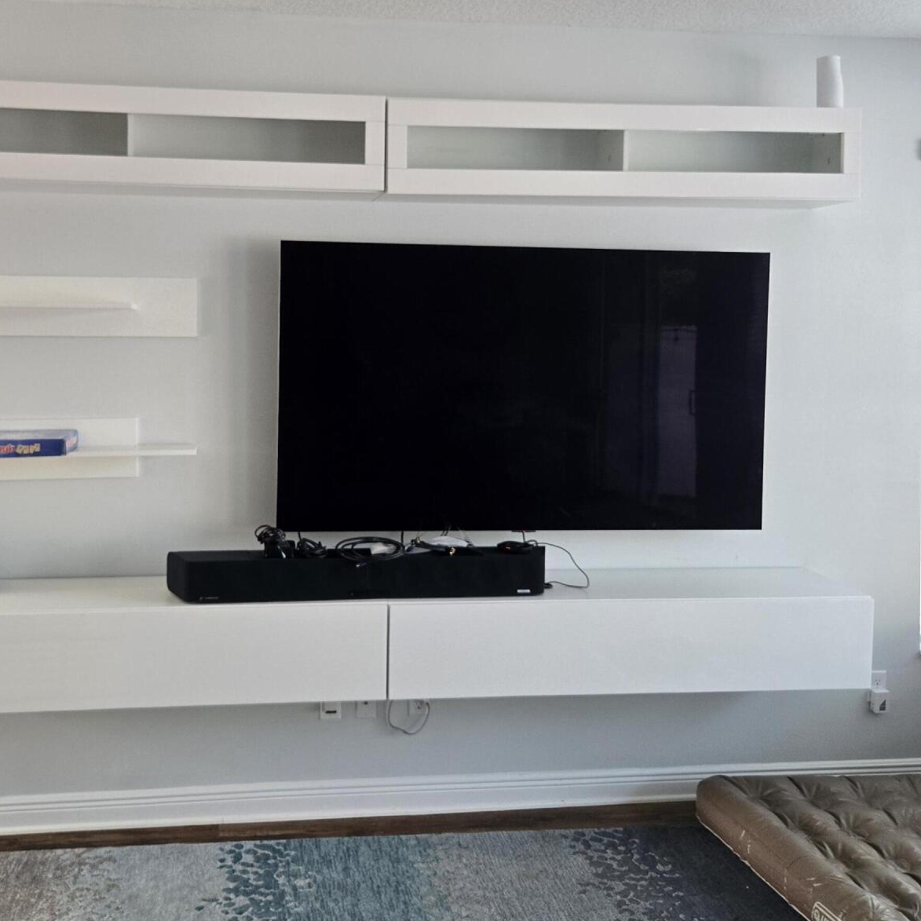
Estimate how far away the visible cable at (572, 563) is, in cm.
343.9
